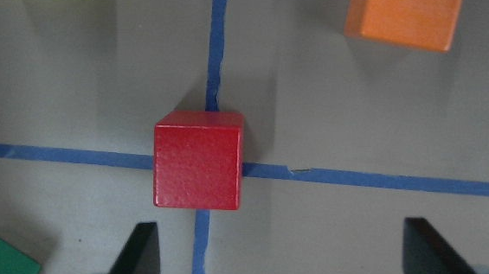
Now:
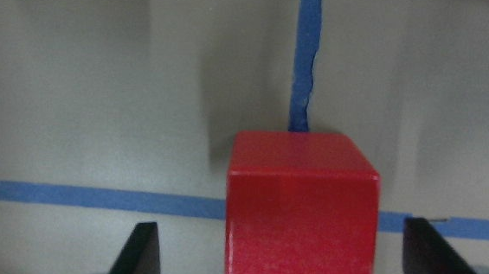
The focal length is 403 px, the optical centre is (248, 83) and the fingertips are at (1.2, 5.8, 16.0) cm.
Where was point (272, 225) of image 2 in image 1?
[180, 156]
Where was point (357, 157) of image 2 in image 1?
[236, 121]
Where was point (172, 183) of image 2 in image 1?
[131, 146]
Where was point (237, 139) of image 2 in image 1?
[169, 114]
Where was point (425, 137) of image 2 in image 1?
[292, 115]
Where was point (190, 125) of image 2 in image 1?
[142, 108]
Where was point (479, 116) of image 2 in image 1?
[325, 101]
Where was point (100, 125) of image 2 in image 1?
[84, 108]
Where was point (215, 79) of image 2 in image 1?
[158, 78]
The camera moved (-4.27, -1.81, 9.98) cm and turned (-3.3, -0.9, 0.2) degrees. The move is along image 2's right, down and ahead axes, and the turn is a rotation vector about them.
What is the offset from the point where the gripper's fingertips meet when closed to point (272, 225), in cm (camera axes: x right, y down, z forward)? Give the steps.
In image 1: (180, 156)
Lens distortion: small
With the camera's turn undone = (180, 156) rotated by (3.3, 0.9, -0.2) degrees = (187, 132)
Shift in y = 132 - 225 = -93 px
Pixels from centre = 132 - 83 = 49 px
Depth = (focal length * move down - pixels from centre * move ahead) / shift = (403 * (-1.81) - 49 * 9.98) / (-93) = (-729.43 - 489.02) / (-93) = -1218.45 / (-93) = 13.1 cm
Right of the camera = (x - centre x) * depth / focal length = (272 - 248) * 13.1 / 403 = 0.8 cm
Down from the camera = (y - centre y) * depth / focal length = (225 - 83) * 13.1 / 403 = 4.6 cm
From the fingertips = (right, down, depth) - fingertips = (0.8, 4.6, 13.1) - (1.2, 5.8, 16.0) = (-0.4, -1.2, -2.9) cm
Between the fingers? maybe
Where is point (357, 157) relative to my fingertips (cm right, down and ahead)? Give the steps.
In image 1: (236, 121)
Lens distortion: small
With the camera's turn undone = (236, 121) rotated by (3.3, 0.9, -0.2) degrees = (242, 98)
Shift in x = 242 - 357 = -115 px
Pixels from centre = 242 - 248 = -6 px
Depth = (focal length * move right - pixels from centre * move ahead) / shift = (403 * (-4.27) - (-6) * 9.98) / (-115) = (-1720.81 - (-59.88)) / (-115) = -1660.93 / (-115) = 14.4 cm
Right of the camera = (x - centre x) * depth / focal length = (357 - 248) * 14.4 / 403 = 3.9 cm
Down from the camera = (y - centre y) * depth / focal length = (157 - 83) * 14.4 / 403 = 2.6 cm
From the fingertips = (right, down, depth) - fingertips = (3.9, 2.6, 14.4) - (1.2, 5.8, 16.0) = (2.7, -3.2, -1.6) cm
Between the fingers? no
